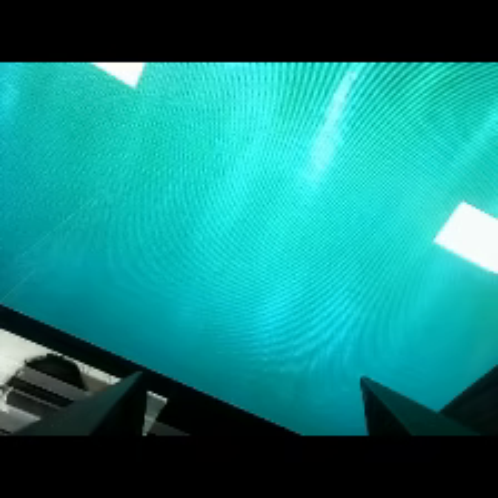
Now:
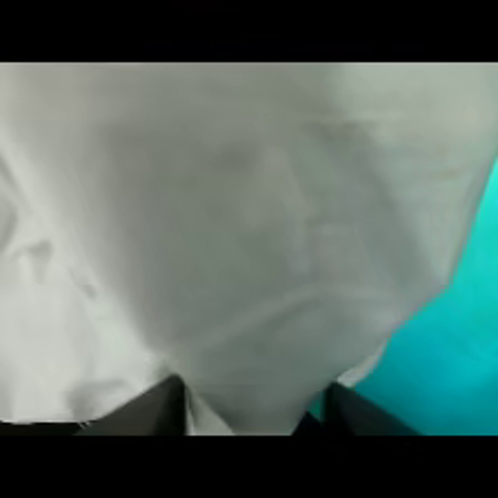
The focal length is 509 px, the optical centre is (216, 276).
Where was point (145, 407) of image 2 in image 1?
on the gripper
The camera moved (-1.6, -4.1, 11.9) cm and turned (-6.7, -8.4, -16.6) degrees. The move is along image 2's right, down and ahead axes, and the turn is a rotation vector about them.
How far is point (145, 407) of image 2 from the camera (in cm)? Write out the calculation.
In image 1: it moves with the camera, so can't triangulate
Estimated depth ≈ 13.1 cm
